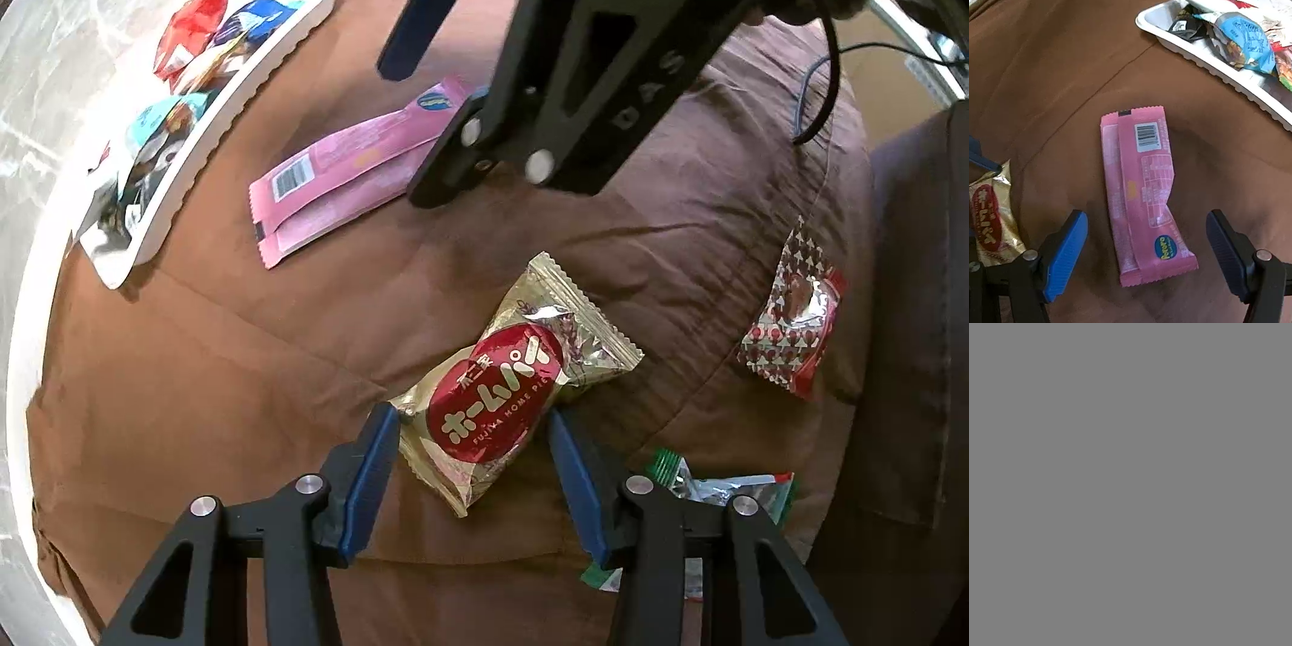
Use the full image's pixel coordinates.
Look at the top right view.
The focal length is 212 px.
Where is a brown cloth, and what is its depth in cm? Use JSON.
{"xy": [1083, 63], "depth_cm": 19.2}
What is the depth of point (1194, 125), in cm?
16.3
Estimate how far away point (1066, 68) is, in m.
0.19
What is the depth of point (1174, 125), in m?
0.16
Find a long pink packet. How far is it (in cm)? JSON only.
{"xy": [1141, 191], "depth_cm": 12.7}
